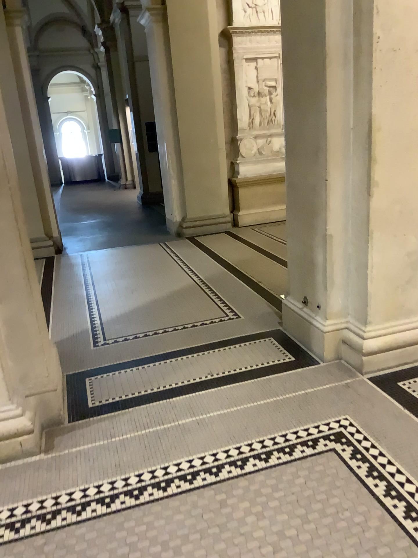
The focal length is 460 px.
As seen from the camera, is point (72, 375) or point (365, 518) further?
point (72, 375)

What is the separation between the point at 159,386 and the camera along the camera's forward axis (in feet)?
9.61

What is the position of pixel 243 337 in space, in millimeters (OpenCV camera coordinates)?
(271, 492, 3512)

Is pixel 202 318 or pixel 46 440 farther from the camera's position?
pixel 202 318

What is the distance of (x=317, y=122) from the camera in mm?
2674

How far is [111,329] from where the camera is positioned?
3.86 metres

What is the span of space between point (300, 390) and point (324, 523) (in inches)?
38.0

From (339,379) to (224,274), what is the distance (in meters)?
2.31

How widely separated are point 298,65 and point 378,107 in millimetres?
578

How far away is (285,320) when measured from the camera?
351cm

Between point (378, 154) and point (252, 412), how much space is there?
1602mm

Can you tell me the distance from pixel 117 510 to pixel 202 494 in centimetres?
37

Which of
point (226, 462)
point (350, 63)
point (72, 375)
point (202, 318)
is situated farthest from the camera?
point (202, 318)

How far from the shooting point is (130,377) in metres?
3.06

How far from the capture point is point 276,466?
7.02ft

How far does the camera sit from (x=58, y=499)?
6.73 ft

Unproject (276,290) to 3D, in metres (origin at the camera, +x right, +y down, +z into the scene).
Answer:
(0.67, 0.17, 4.51)

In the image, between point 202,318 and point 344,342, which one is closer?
point 344,342

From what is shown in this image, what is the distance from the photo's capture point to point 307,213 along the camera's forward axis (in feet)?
9.68

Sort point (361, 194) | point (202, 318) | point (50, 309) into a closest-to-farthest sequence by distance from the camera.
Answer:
point (361, 194), point (202, 318), point (50, 309)

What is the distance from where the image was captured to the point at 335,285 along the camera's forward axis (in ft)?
9.74

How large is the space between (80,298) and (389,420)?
316cm

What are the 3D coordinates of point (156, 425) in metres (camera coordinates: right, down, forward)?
(-0.28, 0.83, 2.53)
